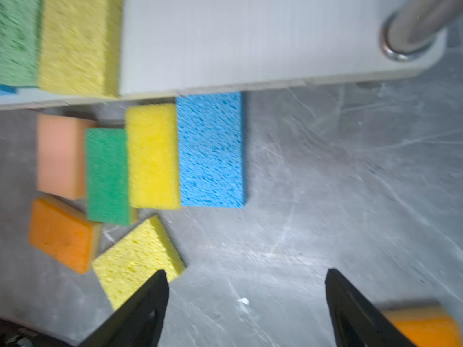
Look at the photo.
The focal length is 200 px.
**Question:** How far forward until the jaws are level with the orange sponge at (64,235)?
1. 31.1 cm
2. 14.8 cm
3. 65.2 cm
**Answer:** 2. 14.8 cm

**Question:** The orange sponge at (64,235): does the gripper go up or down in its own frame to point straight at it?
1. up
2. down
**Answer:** 2. down

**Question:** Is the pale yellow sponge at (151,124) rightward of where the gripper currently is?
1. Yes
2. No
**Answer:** 2. No

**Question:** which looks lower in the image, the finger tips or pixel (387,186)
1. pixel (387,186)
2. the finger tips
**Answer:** 2. the finger tips

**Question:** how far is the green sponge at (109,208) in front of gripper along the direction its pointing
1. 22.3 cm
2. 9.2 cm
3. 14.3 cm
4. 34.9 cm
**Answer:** 3. 14.3 cm

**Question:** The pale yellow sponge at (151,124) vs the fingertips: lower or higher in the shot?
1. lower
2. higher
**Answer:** 2. higher

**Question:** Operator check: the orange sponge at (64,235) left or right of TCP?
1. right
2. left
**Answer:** 2. left

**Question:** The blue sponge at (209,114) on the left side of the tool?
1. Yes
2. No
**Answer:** 1. Yes

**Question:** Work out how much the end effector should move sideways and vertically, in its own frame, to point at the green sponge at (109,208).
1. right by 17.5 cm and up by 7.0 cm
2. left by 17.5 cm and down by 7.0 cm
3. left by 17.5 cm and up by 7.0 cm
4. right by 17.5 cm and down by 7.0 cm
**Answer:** 2. left by 17.5 cm and down by 7.0 cm

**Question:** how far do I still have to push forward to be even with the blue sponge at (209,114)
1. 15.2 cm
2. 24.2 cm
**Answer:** 1. 15.2 cm

